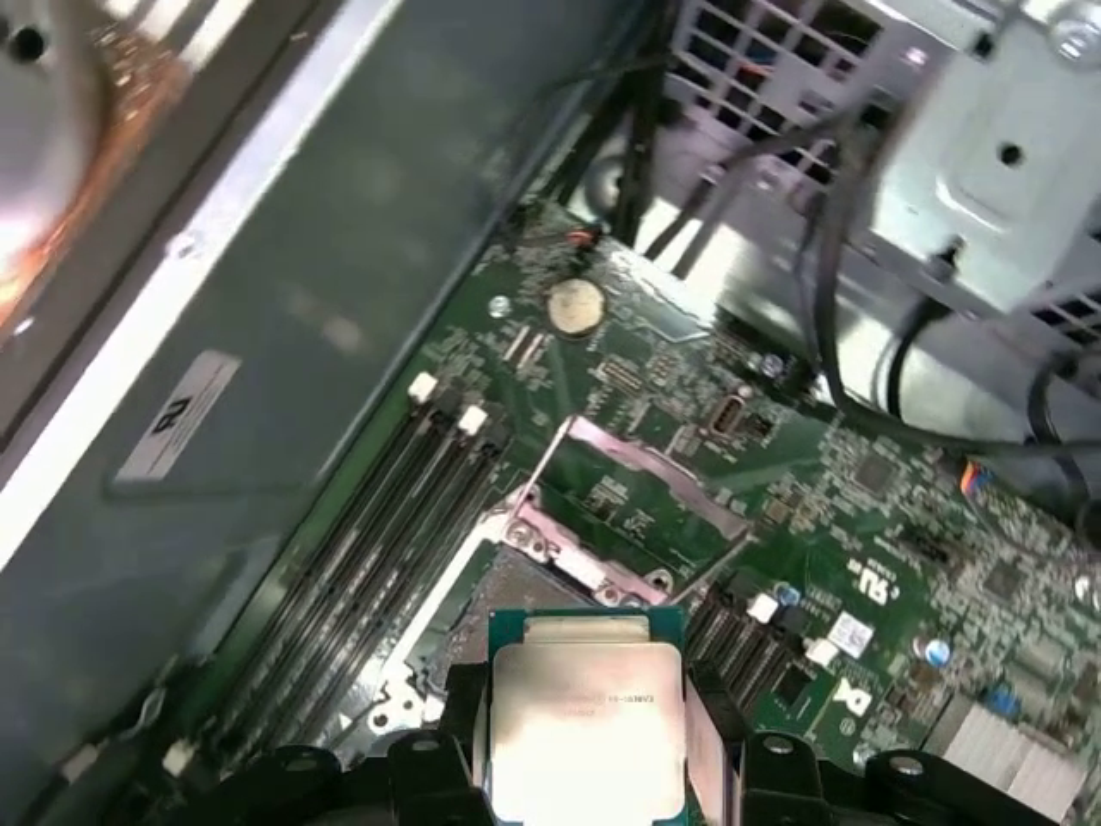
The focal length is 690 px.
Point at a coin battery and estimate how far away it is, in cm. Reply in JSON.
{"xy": [577, 308], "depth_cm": 24.4}
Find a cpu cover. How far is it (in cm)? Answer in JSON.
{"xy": [640, 491], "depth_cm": 24.4}
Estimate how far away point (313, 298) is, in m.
0.161
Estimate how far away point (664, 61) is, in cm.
24.3
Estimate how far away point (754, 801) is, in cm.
9.4
